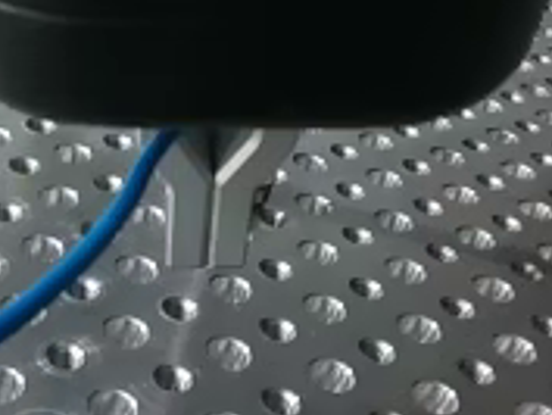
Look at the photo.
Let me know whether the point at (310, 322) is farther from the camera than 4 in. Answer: Yes
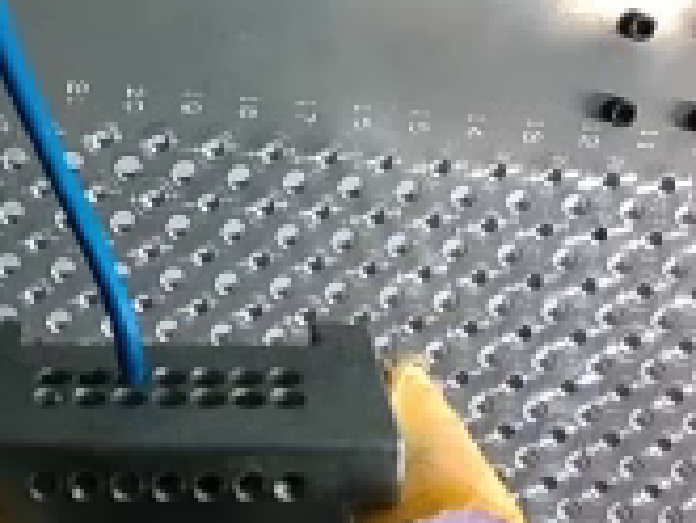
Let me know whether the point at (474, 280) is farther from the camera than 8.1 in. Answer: Yes
